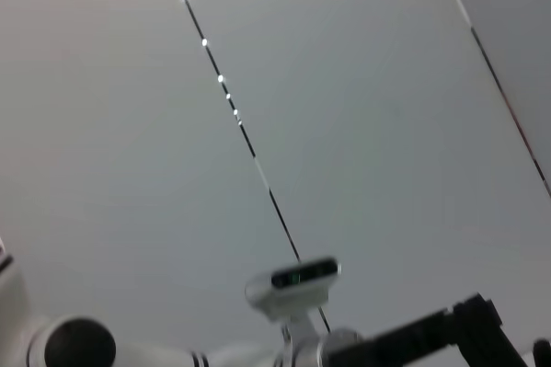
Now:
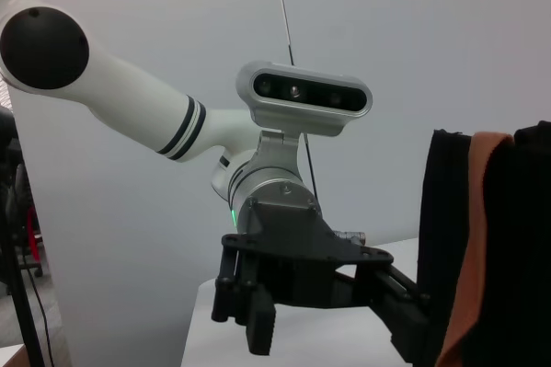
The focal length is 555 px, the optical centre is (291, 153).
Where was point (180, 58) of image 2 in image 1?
[187, 264]
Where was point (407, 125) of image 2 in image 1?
[411, 276]
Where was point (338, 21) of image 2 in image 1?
[322, 196]
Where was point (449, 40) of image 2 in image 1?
[428, 189]
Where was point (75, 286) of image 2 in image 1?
out of view
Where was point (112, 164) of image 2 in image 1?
out of view
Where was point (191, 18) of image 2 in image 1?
[190, 226]
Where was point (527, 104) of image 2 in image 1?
[518, 230]
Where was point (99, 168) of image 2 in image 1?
out of view
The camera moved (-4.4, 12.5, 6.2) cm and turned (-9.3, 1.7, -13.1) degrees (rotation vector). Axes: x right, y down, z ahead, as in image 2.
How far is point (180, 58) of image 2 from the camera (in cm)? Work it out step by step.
Same point in image 1: (187, 264)
Lens distortion: small
Corrected for the turn = (187, 264) rotated by (9.3, -1.7, 13.1) degrees = (160, 146)
Shift in y = 146 - 58 = 88 px
Pixels from centre = 146 - 153 = -7 px
Depth = (focal length * move down - pixels from centre * move ahead) / shift = (555 * 12.5 - (-7) * 6.2) / 88 = (6937.5 - (-43.4)) / 88 = 6980.9 / 88 = 79.3 cm
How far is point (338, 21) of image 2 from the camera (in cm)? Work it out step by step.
Same point in image 1: (322, 196)
Lens distortion: small
Corrected for the turn = (322, 196) rotated by (9.3, -1.7, 13.1) degrees = (305, 111)
Shift in y = 111 - 21 = 90 px
Pixels from centre = 111 - 153 = -42 px
Depth = (focal length * move down - pixels from centre * move ahead) / shift = (555 * 12.5 - (-42) * 6.2) / 90 = (6937.5 - (-260.4)) / 90 = 7197.9 / 90 = 80.0 cm
